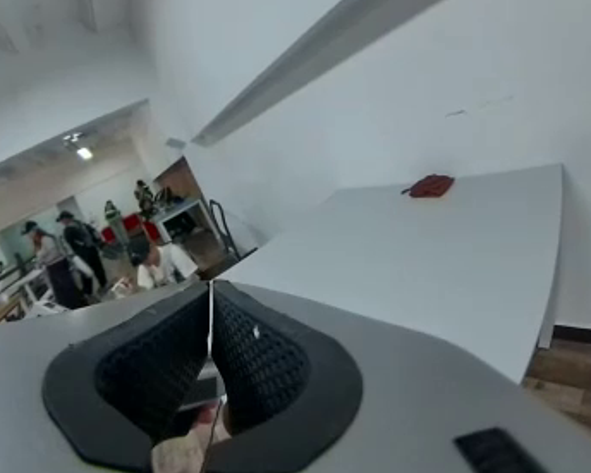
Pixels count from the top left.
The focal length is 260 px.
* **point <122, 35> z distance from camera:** 1.53 m
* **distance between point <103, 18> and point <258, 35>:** 1.86 m
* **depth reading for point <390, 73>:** 0.74 m
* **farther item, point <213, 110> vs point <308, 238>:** Point <213, 110>
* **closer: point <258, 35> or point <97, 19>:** Point <258, 35>
